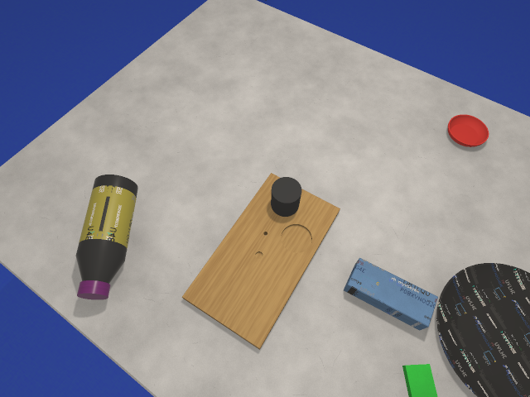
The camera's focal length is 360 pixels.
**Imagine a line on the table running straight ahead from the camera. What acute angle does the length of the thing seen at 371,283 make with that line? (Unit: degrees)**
61 deg.

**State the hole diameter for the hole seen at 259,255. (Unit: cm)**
0.9 cm.

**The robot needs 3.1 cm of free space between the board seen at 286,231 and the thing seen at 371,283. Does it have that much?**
Yes.

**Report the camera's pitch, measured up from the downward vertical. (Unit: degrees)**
28 deg.

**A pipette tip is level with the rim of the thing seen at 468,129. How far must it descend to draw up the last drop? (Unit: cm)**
1.1 cm.

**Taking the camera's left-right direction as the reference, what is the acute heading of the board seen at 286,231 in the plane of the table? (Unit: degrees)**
58 deg.

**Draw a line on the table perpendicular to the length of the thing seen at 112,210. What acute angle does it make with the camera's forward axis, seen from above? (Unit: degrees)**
89 deg.

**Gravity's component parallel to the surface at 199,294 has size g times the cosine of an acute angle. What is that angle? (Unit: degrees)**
90 deg.

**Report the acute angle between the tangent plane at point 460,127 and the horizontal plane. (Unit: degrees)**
2 deg.

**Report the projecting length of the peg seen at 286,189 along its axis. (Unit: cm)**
3.6 cm.

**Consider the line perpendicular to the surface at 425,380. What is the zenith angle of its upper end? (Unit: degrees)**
0 deg.

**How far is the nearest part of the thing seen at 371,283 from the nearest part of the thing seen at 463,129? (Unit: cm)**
22.4 cm.

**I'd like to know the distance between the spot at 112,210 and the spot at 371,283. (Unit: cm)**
29.2 cm.

